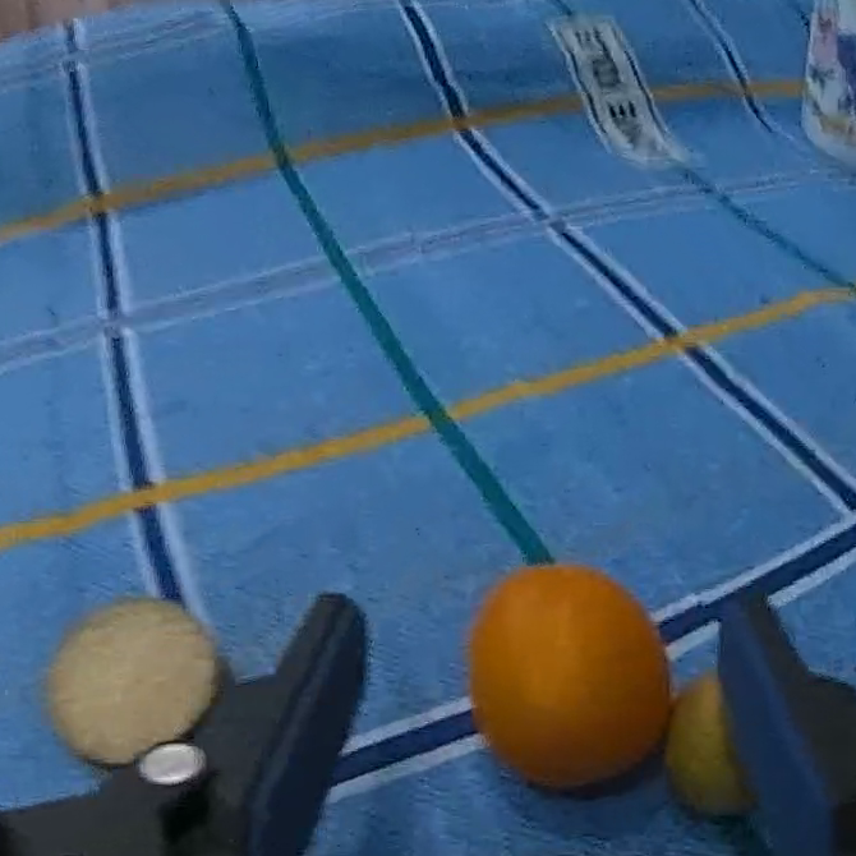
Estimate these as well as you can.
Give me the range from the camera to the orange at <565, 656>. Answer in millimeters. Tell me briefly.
The orange at <565, 656> sits 121 millimeters from the camera.
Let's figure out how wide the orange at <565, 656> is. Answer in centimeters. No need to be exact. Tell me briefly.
Width-wise, the orange at <565, 656> comes in at 3 centimeters.
